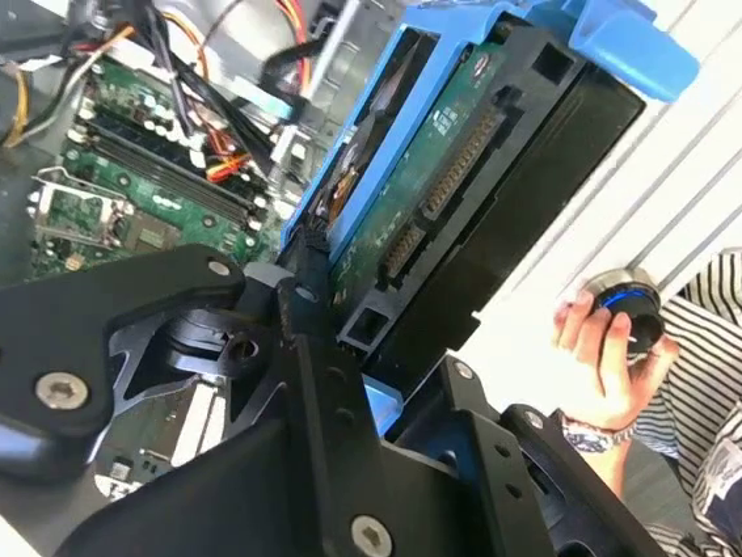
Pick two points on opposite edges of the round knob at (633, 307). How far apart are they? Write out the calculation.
True size ≈ 7.2 cm
Edge pixels: (605, 272), (659, 338)
Apparent size = √((659 - 605)² + (338 - 272)²) = 85 px
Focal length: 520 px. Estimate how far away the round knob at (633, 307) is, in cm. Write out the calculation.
Distance = focal length × true size / apparent size = 520 × 7.2 / 85 = 44.0 cm
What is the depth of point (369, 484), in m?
0.070
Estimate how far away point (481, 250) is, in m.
0.112
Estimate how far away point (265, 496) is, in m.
0.070
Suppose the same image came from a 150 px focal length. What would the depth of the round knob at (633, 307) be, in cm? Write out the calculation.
Distance = focal length × true size / apparent size = 150 × 7.2 / 85 = 12.7 cm
